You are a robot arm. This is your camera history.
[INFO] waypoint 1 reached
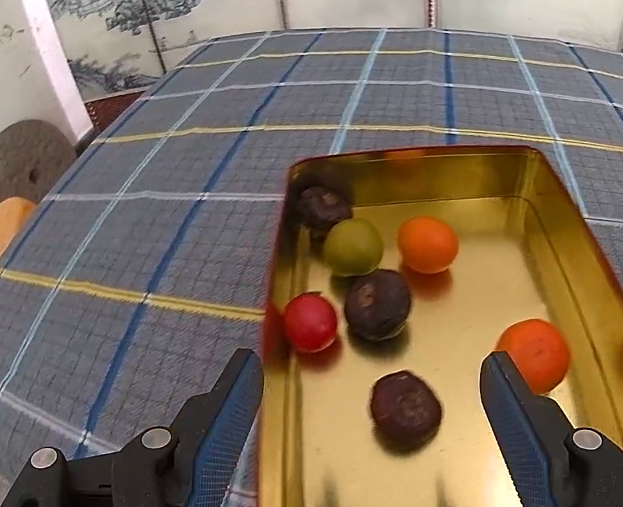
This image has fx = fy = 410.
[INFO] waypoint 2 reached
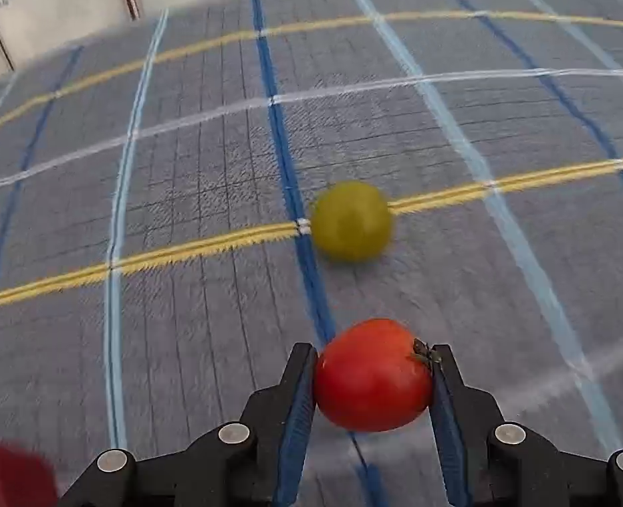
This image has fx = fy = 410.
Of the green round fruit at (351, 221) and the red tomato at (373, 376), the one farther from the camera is the green round fruit.
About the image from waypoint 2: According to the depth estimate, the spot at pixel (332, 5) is 13.7 inches from the camera.
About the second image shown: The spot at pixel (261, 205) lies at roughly 8.5 inches from the camera.
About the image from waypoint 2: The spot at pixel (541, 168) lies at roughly 8.4 inches from the camera.
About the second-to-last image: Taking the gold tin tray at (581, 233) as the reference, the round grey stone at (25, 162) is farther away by 42.5 inches.
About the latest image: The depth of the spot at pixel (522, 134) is 9.1 inches.
